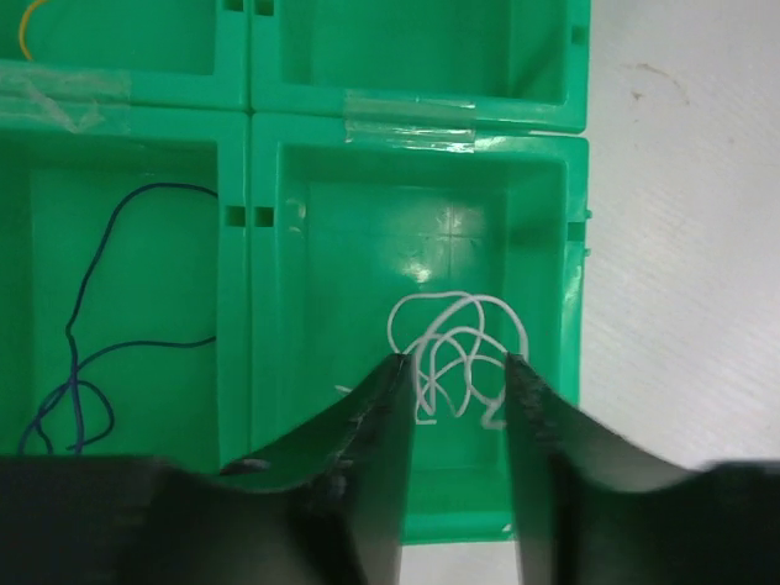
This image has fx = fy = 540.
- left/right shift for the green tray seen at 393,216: left 3.4 centimeters
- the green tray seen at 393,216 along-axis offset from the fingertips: 11.9 centimeters
